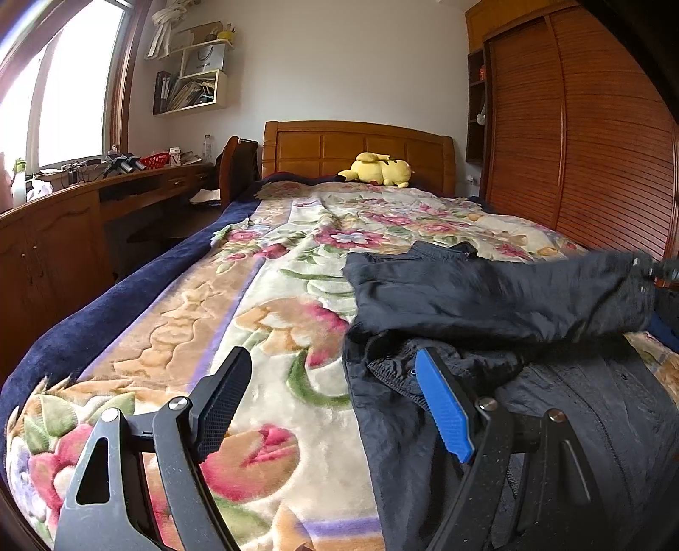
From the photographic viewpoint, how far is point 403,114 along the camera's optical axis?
1562 millimetres

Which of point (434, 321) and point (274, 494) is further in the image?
point (434, 321)

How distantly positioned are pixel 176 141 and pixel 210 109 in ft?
1.223

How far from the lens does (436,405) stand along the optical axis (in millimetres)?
86

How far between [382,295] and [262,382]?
0.176m

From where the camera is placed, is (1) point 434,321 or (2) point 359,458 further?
(1) point 434,321

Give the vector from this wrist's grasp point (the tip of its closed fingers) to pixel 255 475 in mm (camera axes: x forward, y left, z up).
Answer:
(12, 54, -98)

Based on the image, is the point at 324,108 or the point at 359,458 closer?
the point at 359,458

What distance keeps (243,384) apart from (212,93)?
192.6 centimetres

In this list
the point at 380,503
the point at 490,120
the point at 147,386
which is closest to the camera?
the point at 380,503

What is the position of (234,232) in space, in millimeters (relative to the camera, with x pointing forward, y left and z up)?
(711, 287, 155)

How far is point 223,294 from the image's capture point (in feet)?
1.284

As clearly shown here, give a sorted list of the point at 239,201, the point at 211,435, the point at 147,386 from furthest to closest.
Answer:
the point at 239,201, the point at 147,386, the point at 211,435

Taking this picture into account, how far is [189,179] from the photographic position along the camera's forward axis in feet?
4.352

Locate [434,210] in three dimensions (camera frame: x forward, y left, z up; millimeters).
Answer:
(1169, -487, 365)

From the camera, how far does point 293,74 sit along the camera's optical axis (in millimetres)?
1394

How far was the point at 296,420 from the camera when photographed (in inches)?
7.77

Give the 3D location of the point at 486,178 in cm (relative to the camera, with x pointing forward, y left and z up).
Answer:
(140.3, -99.7, 70.1)

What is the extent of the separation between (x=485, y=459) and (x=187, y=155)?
2.022m

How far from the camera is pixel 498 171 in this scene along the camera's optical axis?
1300mm

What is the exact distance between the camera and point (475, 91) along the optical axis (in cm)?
135.3

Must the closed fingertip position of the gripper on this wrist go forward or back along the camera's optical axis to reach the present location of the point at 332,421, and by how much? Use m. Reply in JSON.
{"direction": "forward", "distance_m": 0.069}

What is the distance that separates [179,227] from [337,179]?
0.889m

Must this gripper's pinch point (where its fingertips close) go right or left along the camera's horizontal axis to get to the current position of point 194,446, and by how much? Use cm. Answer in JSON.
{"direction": "left", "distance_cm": 4.0}

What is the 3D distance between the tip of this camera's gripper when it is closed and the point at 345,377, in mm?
133

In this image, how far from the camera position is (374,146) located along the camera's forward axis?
1.601 meters

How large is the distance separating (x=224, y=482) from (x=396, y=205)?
1.210m
